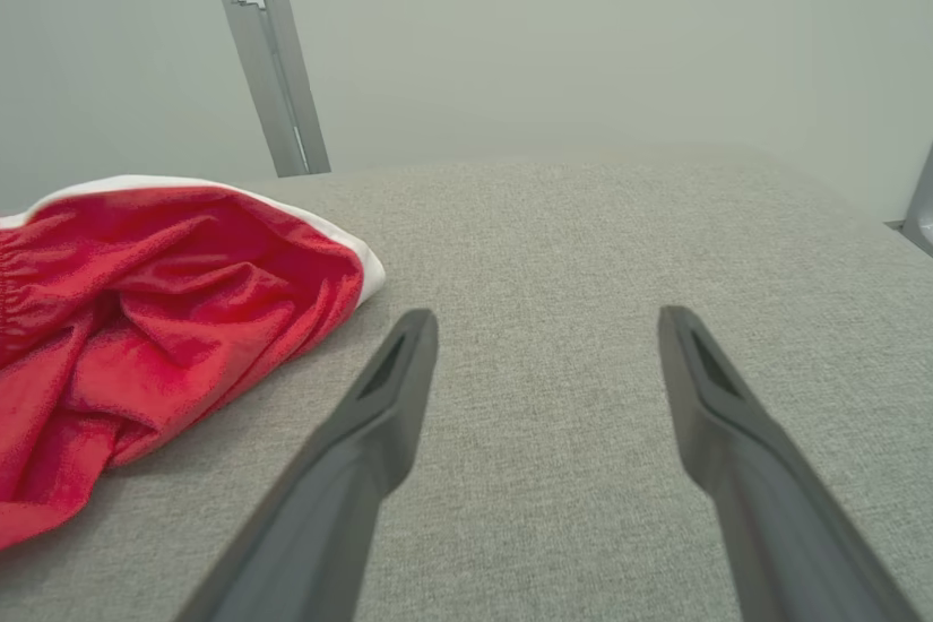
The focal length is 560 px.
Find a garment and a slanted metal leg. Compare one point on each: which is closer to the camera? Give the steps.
Garment: pixel (102, 310), depth ≈ 22.6 cm
Slanted metal leg: pixel (921, 222), depth ≈ 95.5 cm
Depths: 22.6 < 95.5
Closer to the camera: garment
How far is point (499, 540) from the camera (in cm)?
19.7
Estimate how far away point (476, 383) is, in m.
0.25
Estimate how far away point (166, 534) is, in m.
0.20
